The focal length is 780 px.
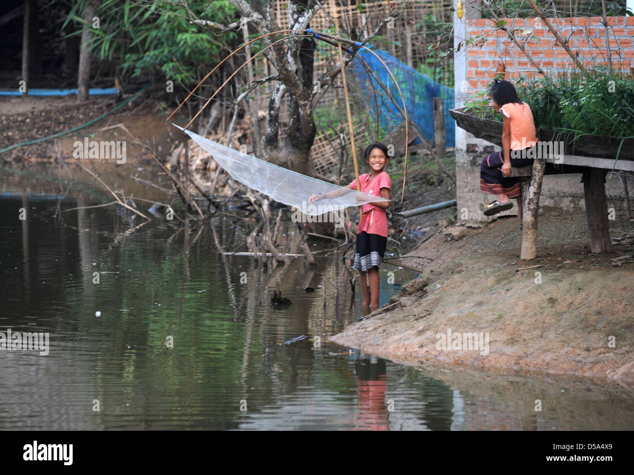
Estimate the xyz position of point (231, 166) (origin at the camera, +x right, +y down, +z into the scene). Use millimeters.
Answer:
(-789, -656, 7200)

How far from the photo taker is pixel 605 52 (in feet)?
26.8

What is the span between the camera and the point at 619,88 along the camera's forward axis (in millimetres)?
5650

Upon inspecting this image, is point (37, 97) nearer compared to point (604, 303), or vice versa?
point (604, 303)

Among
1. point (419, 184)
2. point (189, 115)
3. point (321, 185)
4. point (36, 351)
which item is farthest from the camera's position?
point (189, 115)

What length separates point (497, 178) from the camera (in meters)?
6.36

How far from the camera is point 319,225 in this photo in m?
10.4

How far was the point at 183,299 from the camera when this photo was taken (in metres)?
7.30

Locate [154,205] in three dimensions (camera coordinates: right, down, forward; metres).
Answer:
(-2.78, -0.54, 13.40)

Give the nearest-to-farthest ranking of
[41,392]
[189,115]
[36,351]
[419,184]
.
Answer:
[41,392] < [36,351] < [419,184] < [189,115]

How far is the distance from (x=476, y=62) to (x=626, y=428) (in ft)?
17.4

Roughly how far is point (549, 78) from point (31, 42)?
769 inches

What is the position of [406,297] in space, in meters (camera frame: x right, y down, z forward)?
(0.75, 0.50, 6.53)

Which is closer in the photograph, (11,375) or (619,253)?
(11,375)

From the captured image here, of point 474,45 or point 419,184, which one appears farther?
point 419,184

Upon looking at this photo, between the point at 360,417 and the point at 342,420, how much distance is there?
0.11 meters

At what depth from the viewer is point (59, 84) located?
23.6 metres

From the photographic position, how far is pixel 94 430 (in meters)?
4.17

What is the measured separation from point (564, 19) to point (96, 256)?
19.2 feet

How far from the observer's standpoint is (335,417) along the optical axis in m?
4.41

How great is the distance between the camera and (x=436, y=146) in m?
12.7

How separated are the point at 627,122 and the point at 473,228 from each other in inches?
141

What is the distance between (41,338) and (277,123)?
5.14 m
